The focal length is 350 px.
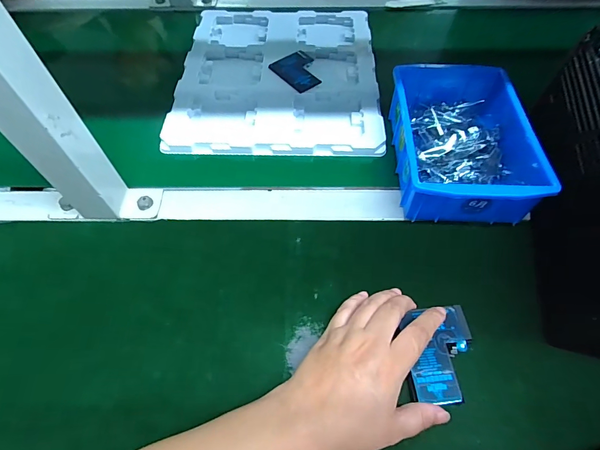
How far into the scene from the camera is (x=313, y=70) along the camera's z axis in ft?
1.654

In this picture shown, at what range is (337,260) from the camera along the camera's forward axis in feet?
1.155

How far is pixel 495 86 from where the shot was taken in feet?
1.424

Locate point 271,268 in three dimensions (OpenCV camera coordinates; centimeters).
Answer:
(-2.8, 4.4, 35.0)

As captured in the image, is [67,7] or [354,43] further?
[67,7]

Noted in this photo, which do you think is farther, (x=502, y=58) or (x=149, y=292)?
(x=502, y=58)

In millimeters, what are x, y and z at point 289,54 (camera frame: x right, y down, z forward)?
(-16, -257, 528)

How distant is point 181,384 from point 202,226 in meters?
0.153

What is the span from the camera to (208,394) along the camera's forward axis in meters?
0.286

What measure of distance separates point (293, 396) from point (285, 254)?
0.471 ft

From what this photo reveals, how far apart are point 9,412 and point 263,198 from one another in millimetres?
288

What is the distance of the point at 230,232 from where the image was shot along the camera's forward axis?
0.367m

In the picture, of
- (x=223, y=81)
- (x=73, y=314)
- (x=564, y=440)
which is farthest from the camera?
(x=223, y=81)

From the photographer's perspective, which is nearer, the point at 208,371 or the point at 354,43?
the point at 208,371

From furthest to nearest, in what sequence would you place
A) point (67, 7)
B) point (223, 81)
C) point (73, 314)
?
1. point (67, 7)
2. point (223, 81)
3. point (73, 314)

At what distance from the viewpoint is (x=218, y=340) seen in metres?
0.309

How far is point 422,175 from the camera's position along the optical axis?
394 mm

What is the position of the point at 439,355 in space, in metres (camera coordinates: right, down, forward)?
(0.116, 0.109, 0.292)

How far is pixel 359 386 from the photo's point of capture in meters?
0.240

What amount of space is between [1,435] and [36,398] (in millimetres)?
31

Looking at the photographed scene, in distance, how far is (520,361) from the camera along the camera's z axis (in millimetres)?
301

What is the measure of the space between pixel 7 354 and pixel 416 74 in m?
0.521

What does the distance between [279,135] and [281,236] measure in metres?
0.142
